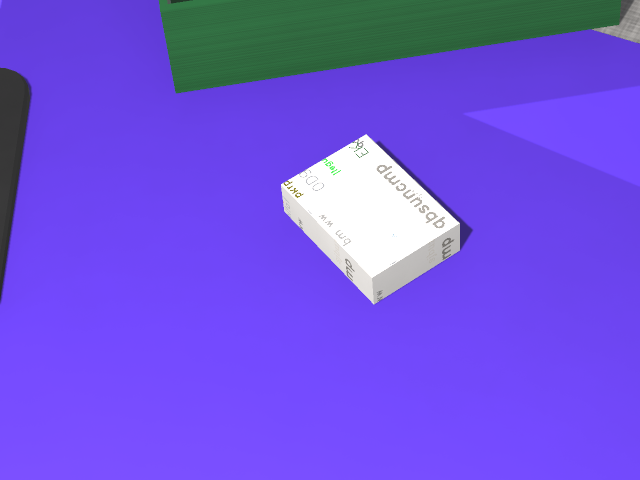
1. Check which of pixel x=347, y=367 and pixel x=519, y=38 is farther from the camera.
pixel x=519, y=38
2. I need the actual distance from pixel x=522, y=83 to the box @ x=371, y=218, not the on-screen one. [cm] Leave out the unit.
16.8
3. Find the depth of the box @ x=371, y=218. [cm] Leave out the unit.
106.3
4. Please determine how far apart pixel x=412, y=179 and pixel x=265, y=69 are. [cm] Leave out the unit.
15.1
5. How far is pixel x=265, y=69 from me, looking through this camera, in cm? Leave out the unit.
117.2
